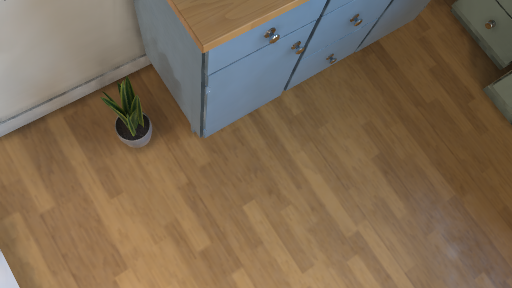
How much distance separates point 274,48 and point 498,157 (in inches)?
57.11

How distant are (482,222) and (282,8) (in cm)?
153.9

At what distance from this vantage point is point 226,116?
1633 mm

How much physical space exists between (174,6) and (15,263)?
125.8 cm

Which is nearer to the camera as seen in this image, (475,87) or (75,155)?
(75,155)

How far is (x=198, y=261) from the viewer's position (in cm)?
167.0

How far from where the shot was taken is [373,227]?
5.980 feet

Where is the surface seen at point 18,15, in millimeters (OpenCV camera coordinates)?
(-737, -399, 1224)

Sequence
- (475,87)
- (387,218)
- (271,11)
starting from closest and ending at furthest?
(271,11) < (387,218) < (475,87)

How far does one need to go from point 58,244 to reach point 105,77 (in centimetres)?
74.2

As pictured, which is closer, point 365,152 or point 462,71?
point 365,152

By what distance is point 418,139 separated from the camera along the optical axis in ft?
6.540

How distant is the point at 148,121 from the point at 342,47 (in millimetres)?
911

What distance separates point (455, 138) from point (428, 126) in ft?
0.500

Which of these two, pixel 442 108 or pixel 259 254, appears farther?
pixel 442 108

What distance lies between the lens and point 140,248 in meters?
1.652

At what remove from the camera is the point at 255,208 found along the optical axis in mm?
1771

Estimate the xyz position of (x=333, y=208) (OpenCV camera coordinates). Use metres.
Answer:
(0.358, 0.298, 1.823)

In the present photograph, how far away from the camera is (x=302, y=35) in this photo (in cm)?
133.2

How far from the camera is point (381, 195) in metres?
1.875

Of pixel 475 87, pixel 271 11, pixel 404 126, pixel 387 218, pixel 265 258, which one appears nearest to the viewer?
pixel 271 11

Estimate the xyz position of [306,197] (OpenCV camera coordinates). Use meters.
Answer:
(0.233, 0.247, 1.820)

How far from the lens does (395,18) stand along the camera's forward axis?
1850mm
